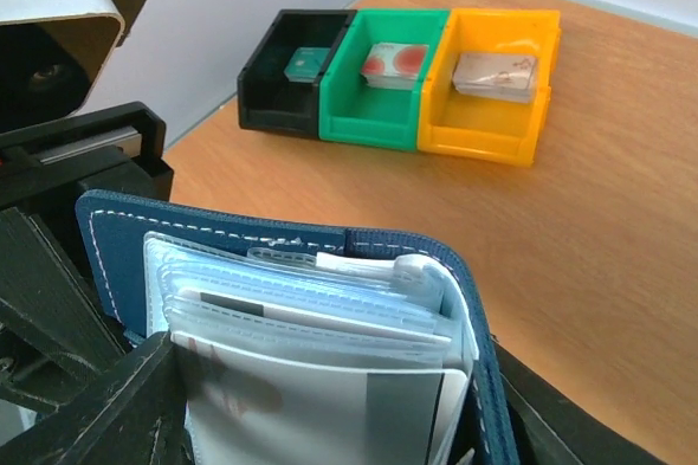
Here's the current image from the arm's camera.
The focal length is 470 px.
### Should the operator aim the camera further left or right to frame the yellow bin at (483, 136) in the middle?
Right.

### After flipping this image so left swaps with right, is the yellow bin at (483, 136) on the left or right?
Left.

